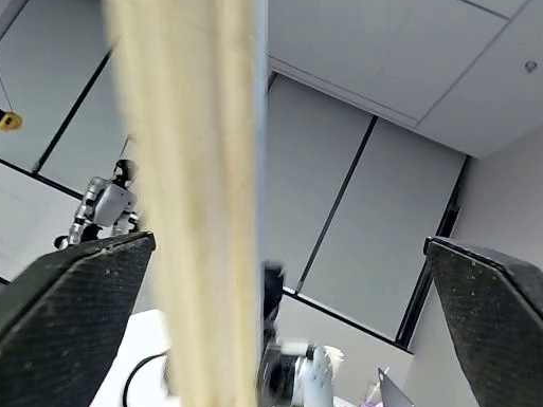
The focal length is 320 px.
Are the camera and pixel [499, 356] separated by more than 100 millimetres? nope
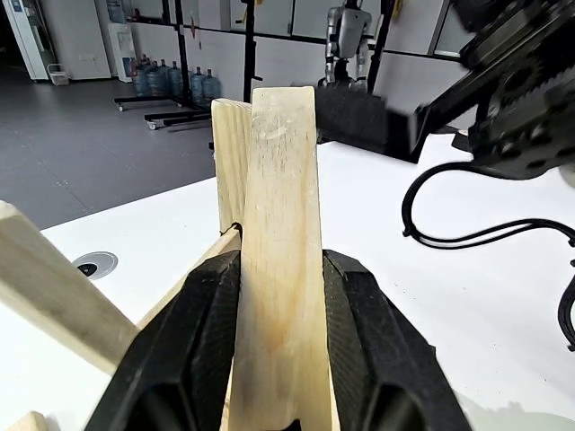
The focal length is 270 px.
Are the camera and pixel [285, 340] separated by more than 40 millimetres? yep
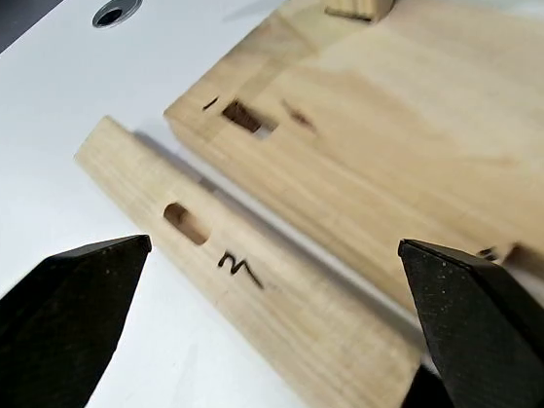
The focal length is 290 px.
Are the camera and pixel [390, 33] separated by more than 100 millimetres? yep
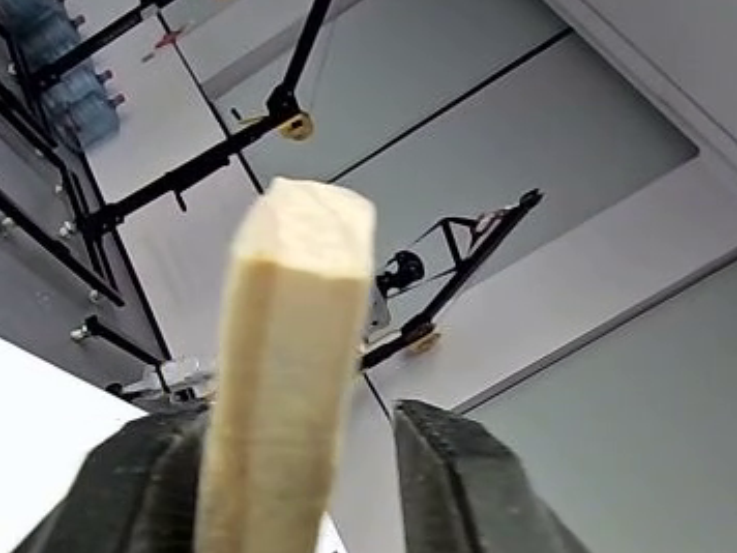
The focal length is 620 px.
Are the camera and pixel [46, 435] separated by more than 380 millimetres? yep
